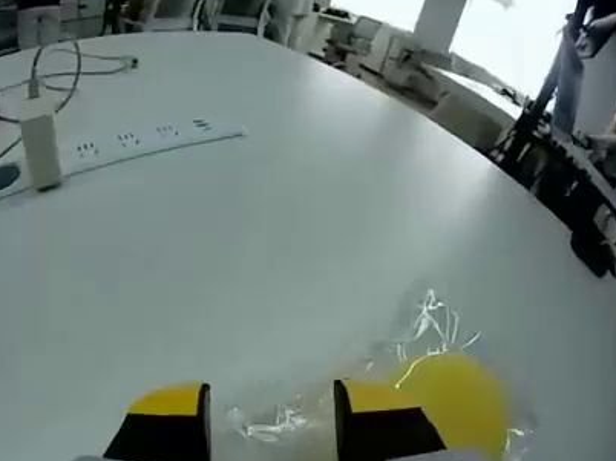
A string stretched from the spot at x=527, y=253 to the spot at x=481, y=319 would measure 17.7 cm.
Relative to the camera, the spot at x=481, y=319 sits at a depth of 22.8 cm.
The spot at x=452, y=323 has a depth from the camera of 21.6 cm.
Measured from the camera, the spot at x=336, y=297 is 20.5 cm away.
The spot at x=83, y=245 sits 17.2 cm from the camera.
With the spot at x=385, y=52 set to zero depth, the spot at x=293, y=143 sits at -396.5 cm.
